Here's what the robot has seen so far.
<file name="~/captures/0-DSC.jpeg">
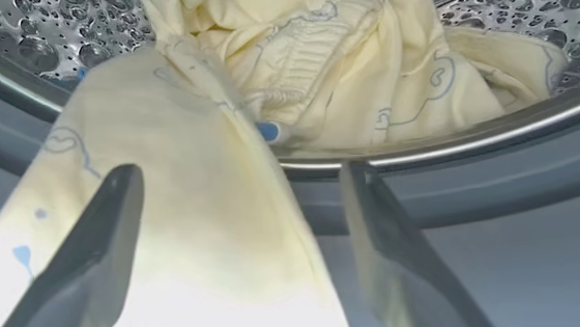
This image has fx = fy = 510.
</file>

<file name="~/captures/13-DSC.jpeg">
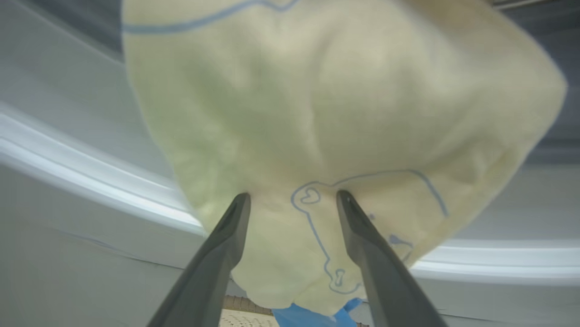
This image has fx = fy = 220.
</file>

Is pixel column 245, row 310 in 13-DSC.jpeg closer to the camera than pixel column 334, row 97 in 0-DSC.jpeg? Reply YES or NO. YES
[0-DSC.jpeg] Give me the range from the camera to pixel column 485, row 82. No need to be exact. 25 cm
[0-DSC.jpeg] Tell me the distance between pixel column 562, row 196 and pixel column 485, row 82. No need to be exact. 11 cm
